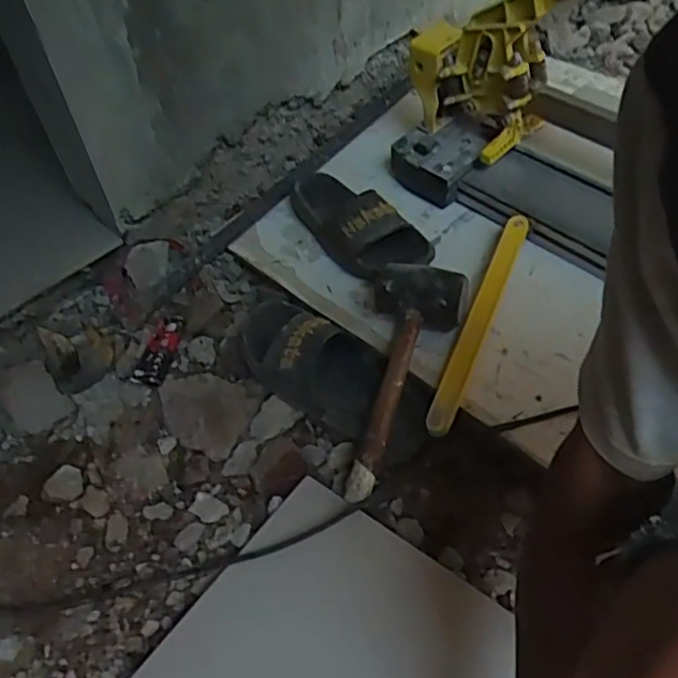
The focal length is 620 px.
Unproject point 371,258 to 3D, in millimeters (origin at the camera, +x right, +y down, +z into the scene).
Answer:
(44, -109, 837)

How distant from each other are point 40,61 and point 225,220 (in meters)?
0.335

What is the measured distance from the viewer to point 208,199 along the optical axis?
95.9 cm

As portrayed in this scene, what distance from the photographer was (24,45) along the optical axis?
2.455ft

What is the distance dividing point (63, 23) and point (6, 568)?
2.013 feet

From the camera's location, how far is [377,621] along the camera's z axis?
2.148 feet

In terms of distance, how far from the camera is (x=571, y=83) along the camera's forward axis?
44.46 inches

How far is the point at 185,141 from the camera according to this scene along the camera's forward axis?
867 mm

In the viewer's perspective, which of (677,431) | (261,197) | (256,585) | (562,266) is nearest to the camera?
(677,431)

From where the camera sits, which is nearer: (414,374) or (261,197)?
(414,374)

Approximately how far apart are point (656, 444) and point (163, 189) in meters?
0.741

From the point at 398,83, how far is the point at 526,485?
2.574 ft

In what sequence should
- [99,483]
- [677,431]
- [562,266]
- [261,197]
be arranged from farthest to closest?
[261,197]
[562,266]
[99,483]
[677,431]

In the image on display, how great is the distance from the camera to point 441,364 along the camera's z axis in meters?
0.750

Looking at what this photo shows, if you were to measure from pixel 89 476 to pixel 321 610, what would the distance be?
12.22 inches

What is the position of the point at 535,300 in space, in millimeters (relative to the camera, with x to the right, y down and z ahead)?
(251, -49, 795)

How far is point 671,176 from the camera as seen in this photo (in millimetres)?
224

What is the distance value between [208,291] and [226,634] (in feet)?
1.598

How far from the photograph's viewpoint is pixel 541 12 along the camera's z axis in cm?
74.4

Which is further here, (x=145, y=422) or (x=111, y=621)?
(x=145, y=422)

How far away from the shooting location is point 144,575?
66.3 centimetres

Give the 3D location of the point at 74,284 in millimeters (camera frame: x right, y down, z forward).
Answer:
(-373, -76, 878)

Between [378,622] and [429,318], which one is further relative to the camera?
[429,318]
